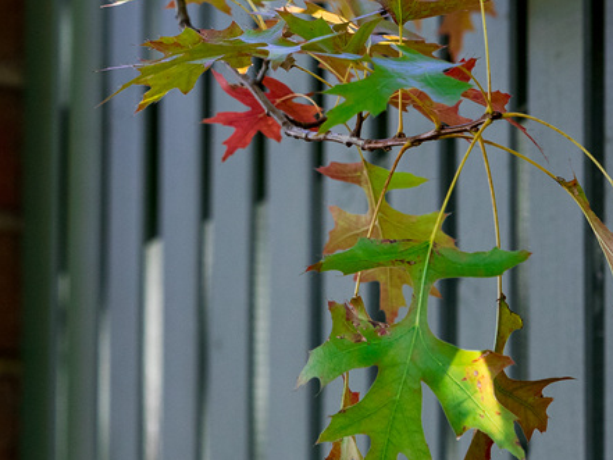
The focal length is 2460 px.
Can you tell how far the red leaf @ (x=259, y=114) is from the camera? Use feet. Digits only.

3.5

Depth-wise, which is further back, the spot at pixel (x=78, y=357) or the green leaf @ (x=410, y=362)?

spot at pixel (x=78, y=357)

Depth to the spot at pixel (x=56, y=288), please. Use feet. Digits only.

5.5

